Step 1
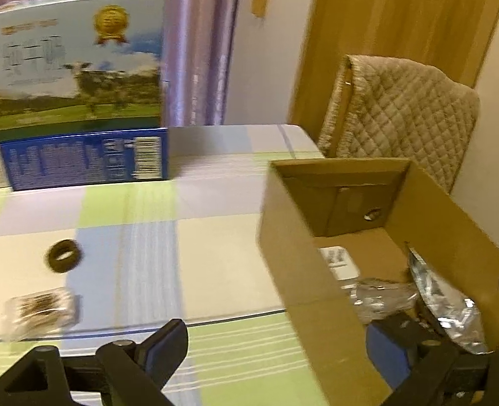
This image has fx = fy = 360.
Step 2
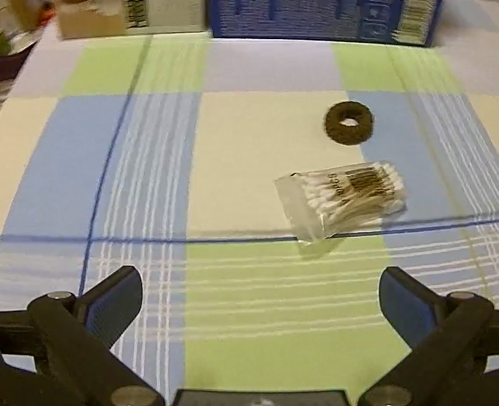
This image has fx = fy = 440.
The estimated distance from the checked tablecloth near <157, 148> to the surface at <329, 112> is 0.155m.
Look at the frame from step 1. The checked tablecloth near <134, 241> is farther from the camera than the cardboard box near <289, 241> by 0.098m.
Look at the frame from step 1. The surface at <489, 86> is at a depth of 0.745m.
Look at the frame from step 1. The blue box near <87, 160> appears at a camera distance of 0.512m.
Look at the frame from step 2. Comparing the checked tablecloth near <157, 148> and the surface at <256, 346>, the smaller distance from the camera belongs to the surface at <256, 346>.
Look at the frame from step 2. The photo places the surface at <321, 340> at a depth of 0.262m.
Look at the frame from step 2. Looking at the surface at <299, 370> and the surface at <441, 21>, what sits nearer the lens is the surface at <299, 370>.
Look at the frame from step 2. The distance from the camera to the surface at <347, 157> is 0.364m.
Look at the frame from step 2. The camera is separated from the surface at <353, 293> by 0.284m.
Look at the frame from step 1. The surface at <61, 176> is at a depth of 0.515m.
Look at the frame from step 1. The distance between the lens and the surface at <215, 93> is 1.518m.
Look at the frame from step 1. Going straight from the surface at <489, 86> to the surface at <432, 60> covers 0.185m.
